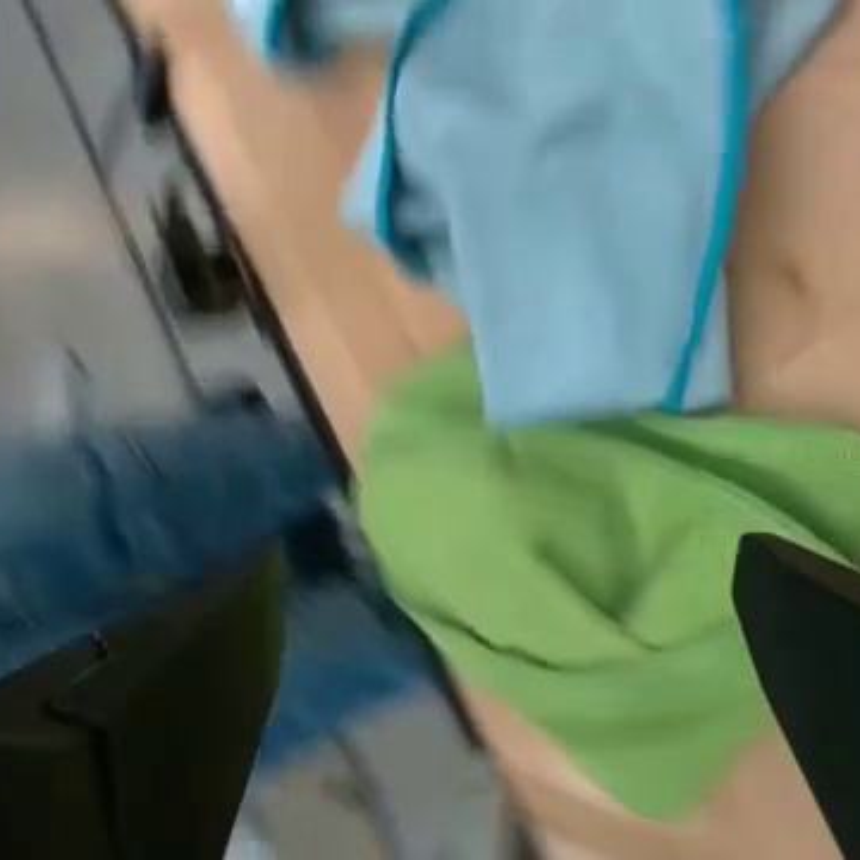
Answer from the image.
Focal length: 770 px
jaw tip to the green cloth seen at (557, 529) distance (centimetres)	19.2
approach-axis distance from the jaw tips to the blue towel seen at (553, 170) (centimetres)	16.9
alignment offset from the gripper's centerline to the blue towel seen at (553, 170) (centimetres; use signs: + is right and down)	+2.7, -4.8
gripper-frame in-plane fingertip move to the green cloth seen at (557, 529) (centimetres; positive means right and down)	+3.6, +8.3
